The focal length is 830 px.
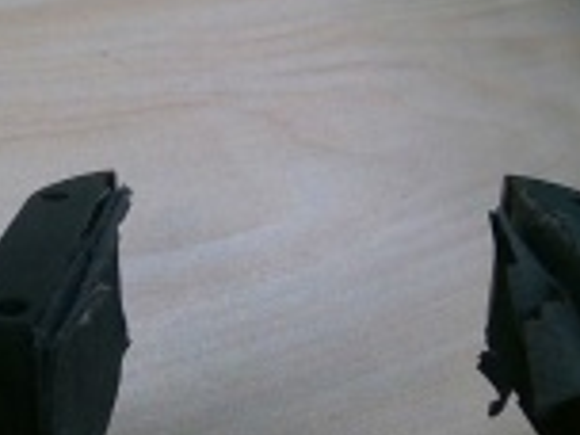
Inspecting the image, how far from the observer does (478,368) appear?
0.140 metres

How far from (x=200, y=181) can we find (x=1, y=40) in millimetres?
50

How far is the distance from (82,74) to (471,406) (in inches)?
3.66

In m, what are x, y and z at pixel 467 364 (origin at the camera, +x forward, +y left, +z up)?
(0.141, -0.029, -0.024)

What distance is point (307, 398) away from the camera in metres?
0.133

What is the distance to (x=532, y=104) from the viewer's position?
172mm

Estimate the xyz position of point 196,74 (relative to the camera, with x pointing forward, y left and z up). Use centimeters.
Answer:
(16.2, 1.9, 2.8)

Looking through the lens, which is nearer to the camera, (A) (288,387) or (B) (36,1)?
(A) (288,387)

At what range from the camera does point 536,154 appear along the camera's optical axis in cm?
16.6

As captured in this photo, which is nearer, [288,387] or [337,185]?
[288,387]

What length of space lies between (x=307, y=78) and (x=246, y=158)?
24 millimetres

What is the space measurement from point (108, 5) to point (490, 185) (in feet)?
0.276

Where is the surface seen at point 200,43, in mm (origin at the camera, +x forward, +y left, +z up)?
(166, 18, 35)

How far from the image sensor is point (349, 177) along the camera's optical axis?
156mm

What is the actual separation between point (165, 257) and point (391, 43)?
69 millimetres

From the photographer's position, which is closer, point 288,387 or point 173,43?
point 288,387

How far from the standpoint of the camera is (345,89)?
0.166 meters

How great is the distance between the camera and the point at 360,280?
14.5 centimetres

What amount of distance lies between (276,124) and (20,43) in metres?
0.053

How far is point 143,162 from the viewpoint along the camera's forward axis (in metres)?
0.150

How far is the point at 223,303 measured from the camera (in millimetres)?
139
